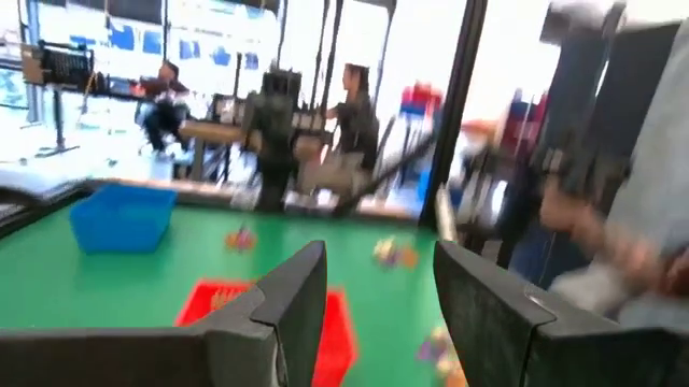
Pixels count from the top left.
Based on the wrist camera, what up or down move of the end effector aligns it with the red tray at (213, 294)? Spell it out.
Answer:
one hundred sixty-seven millimetres down
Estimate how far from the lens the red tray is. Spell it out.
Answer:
three hundred sixty-seven millimetres
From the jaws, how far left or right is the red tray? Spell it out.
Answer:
one hundred fifty-three millimetres left
